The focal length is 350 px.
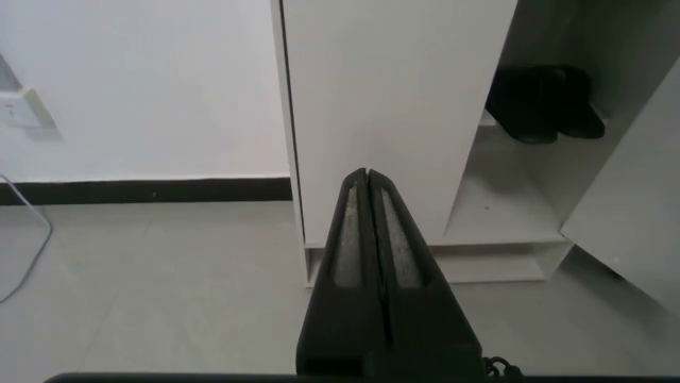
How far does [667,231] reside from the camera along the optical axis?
437 mm

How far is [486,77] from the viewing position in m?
0.366

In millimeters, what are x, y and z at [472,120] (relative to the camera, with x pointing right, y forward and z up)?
(158, 403, 89)

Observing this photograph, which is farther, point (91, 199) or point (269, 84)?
point (91, 199)

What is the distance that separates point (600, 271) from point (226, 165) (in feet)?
2.541

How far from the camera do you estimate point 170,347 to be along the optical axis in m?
0.559

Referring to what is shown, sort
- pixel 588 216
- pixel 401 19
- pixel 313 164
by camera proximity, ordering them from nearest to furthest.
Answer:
1. pixel 401 19
2. pixel 313 164
3. pixel 588 216

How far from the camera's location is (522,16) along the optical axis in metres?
0.548

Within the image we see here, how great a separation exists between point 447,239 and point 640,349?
0.367m

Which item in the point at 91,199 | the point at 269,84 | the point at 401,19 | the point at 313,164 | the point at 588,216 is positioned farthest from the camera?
the point at 91,199

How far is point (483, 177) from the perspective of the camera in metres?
0.666

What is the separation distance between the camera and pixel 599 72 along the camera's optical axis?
48.8 centimetres

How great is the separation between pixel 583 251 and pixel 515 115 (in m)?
0.418

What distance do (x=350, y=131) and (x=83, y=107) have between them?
541mm

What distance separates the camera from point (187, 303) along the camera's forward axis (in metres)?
0.616

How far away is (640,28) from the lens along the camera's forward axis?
16.74 inches

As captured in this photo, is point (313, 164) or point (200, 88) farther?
point (200, 88)

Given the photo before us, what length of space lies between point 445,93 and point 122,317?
24.33 inches

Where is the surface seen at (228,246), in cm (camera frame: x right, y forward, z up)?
(-21.6, 70.7, -9.8)

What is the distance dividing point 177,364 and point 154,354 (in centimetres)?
4.4

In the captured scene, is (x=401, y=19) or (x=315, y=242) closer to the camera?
(x=401, y=19)

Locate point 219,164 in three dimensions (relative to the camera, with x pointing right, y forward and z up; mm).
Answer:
(-243, 731, 69)

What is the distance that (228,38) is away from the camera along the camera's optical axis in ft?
1.843
